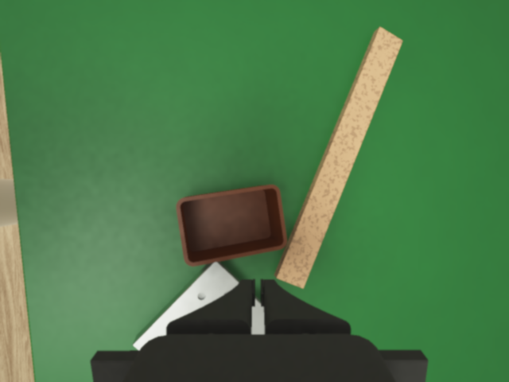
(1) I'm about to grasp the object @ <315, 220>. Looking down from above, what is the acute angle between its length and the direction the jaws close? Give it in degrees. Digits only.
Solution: 66
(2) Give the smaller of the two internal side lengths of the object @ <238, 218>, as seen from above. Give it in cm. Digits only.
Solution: 4.2
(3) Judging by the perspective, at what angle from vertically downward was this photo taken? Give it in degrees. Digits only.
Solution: 11
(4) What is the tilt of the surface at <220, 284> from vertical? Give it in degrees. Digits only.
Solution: 90
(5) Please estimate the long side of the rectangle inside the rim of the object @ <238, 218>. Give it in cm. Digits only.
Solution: 6.9
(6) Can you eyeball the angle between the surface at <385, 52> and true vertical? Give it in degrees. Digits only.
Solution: 90
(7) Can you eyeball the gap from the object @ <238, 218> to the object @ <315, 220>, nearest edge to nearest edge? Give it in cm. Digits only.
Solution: 1.5
